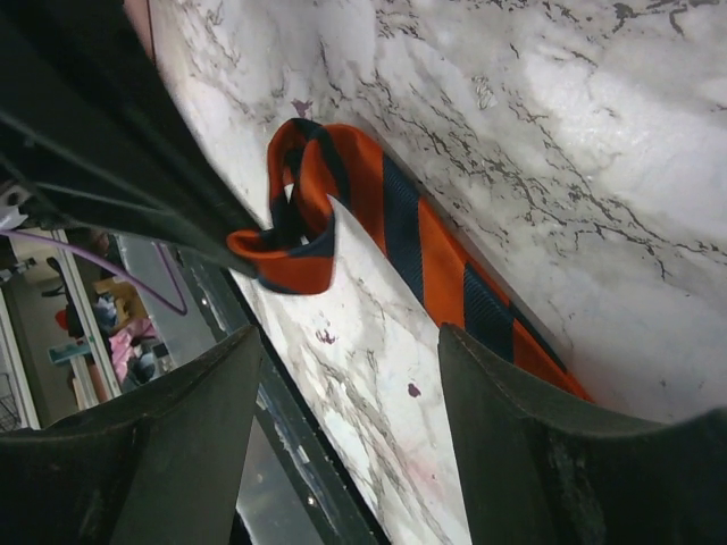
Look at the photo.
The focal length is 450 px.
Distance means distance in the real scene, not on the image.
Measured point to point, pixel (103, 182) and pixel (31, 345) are 261.4 cm apart.
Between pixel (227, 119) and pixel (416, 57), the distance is 19.1 cm.
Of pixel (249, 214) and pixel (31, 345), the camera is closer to pixel (249, 214).
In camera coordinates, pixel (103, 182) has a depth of 15.0 cm.
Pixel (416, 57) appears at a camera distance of 15.4 cm.
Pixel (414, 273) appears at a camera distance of 18.1 cm.
